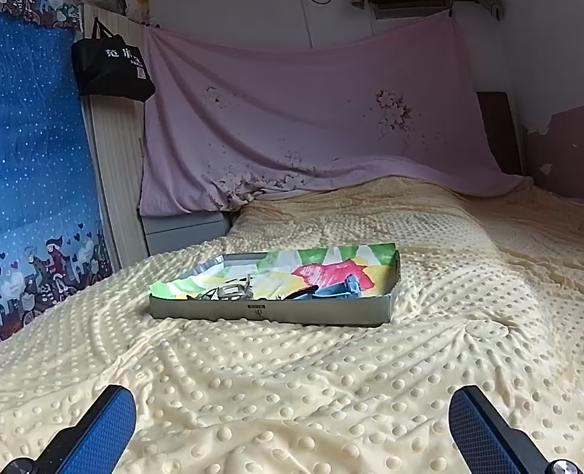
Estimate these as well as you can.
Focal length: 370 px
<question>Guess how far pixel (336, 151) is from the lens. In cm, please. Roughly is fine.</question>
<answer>about 175 cm</answer>
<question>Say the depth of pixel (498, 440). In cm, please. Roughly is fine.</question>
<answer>about 7 cm</answer>
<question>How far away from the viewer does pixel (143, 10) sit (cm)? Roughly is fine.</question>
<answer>about 189 cm</answer>
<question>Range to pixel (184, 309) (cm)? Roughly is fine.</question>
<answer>about 50 cm</answer>
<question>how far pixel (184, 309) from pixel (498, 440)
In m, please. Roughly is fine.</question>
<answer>about 0.47 m</answer>
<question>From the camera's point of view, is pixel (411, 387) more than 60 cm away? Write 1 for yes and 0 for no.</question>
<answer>0</answer>
